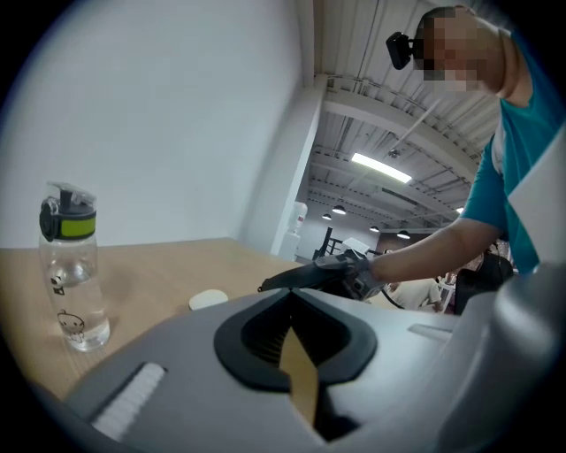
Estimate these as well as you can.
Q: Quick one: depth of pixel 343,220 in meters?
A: ~3.904 meters
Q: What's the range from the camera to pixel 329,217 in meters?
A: ~3.817 meters
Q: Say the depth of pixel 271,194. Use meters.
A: ~1.064 meters
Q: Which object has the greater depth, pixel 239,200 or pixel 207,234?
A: pixel 239,200
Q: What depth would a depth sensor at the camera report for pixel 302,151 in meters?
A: ~1.054 meters
